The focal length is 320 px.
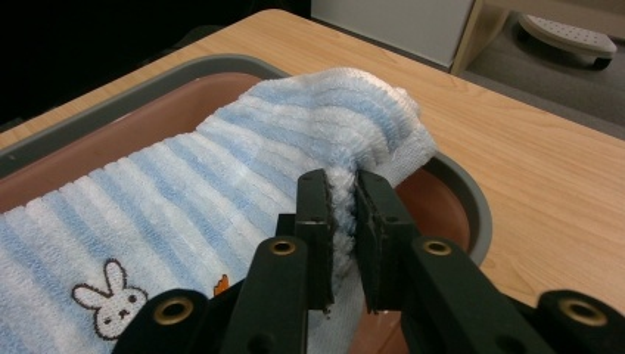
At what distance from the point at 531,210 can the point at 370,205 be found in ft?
0.672

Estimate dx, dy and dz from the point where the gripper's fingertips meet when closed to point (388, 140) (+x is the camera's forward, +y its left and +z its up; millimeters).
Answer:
(12, -21, 20)

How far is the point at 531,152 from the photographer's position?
0.269m

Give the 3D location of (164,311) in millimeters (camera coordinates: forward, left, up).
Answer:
(55, 26, -24)

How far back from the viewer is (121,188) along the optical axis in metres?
0.133

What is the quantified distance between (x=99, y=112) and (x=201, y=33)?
1.358 m

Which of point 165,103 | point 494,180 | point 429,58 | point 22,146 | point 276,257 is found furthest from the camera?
point 429,58

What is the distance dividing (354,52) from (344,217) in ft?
1.055

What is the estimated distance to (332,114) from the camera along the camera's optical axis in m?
0.129

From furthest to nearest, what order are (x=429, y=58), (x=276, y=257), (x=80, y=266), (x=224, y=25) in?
(x=224, y=25)
(x=429, y=58)
(x=80, y=266)
(x=276, y=257)

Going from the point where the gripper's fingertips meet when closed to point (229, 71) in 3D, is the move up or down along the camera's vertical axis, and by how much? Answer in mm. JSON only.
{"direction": "up", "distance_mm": 75}

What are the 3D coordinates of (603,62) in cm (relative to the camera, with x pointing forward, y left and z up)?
(136.3, -124.7, 48.7)

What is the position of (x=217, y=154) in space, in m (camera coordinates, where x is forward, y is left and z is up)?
(0.159, 0.047, 0.011)

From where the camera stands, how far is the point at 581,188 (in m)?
0.244

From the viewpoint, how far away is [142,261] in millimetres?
112

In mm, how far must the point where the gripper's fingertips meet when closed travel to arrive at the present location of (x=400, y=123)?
38

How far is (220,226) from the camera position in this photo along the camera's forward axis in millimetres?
124

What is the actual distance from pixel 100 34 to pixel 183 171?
1.250 metres

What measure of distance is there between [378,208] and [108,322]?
88 millimetres

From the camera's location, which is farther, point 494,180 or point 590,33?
point 590,33

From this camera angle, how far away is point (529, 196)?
240 mm

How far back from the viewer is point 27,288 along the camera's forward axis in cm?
9.4

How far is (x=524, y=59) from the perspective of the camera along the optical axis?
4.645 ft

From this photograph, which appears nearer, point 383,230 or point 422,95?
point 383,230

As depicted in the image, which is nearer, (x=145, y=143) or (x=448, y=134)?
(x=145, y=143)

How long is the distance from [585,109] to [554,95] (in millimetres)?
116

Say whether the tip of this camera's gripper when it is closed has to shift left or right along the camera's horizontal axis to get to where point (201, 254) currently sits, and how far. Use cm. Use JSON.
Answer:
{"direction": "left", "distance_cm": 4.8}
